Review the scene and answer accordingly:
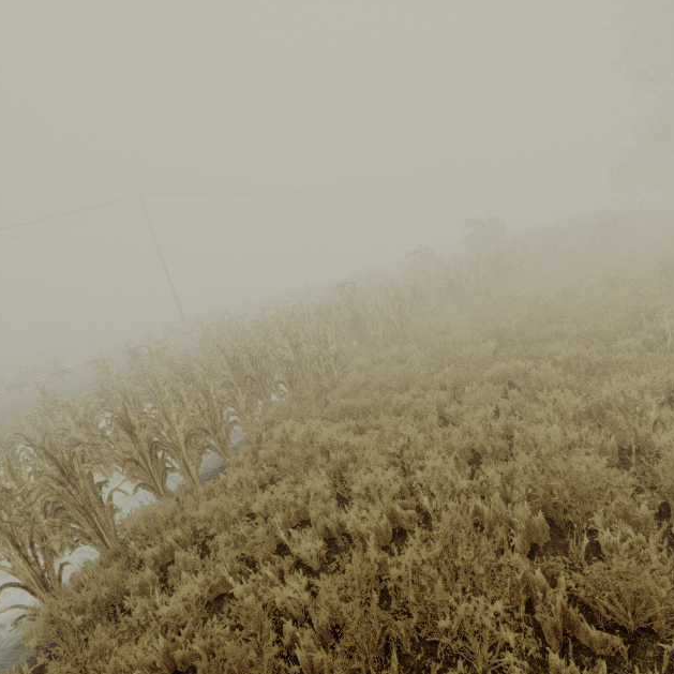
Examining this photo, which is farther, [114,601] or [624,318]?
[624,318]

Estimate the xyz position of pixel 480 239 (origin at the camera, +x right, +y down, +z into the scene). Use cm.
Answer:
(1003, -679, 2405)

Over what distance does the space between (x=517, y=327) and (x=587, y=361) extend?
2.62m

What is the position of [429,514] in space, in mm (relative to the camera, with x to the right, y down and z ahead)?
(1110, 2151, 4126)

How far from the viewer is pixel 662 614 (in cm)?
239

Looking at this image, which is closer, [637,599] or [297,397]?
[637,599]

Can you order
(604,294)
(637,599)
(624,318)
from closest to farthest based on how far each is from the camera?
1. (637,599)
2. (624,318)
3. (604,294)

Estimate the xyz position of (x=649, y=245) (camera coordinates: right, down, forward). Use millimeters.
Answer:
(13296, -3854, 14628)

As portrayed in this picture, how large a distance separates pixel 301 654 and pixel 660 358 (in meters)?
6.86

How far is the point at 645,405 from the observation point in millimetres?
4444

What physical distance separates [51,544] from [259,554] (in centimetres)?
219

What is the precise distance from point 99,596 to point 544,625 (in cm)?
429

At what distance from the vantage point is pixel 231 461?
6.11 metres

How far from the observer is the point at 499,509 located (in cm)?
354

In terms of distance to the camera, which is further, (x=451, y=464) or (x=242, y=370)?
(x=242, y=370)

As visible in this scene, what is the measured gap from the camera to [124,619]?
345 centimetres

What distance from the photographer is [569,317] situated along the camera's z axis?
8773mm

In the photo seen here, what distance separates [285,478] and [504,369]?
446cm

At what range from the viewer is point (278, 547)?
425cm

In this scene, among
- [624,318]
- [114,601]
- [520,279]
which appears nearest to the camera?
[114,601]

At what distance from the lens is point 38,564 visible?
3606mm

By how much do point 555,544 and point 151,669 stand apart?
3.87m

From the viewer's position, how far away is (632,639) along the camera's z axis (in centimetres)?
251
